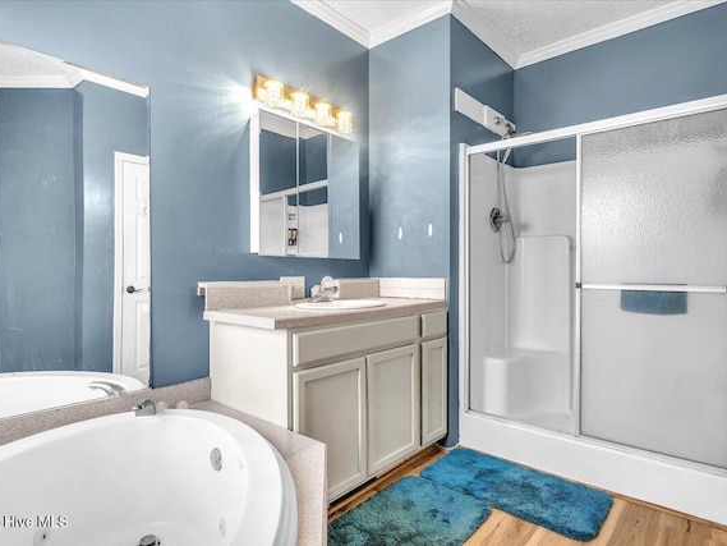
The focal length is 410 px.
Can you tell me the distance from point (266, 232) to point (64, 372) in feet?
3.51

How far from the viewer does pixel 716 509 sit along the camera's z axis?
1.75 meters

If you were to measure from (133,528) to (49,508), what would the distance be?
0.90 feet

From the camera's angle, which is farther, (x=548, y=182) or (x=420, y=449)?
(x=548, y=182)

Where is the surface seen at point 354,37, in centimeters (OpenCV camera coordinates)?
(-6, -157, 277)

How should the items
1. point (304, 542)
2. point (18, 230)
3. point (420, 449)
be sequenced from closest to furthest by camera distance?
1. point (304, 542)
2. point (18, 230)
3. point (420, 449)

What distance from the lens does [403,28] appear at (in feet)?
8.83

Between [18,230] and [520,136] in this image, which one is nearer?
[18,230]

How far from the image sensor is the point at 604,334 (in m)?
2.09

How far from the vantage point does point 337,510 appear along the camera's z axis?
1.86 metres

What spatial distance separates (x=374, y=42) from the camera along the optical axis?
2857mm

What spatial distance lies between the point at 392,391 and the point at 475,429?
0.74m

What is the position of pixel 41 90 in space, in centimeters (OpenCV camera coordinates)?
(-116, -66, 148)

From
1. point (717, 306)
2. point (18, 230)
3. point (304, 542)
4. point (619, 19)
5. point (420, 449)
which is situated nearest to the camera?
point (304, 542)

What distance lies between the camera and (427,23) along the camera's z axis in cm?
260

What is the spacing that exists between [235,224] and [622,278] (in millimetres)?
1928

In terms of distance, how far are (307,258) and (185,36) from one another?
1.25 m

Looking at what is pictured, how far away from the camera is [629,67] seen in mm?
2831

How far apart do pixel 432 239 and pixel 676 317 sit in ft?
4.19

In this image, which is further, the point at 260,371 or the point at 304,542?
the point at 260,371

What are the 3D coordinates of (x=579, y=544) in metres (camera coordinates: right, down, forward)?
(0.85, 1.06, 1.63)

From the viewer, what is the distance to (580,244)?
215 centimetres

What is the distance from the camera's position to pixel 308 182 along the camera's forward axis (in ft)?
8.07
